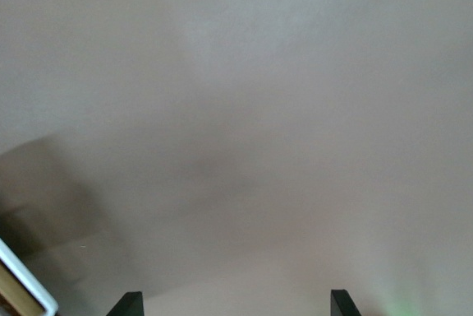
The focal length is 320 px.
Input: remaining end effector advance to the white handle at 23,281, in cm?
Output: Looks like 26.6cm.
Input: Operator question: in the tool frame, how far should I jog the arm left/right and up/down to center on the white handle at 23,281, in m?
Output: Move the gripper 0.315m left and 0.112m down.
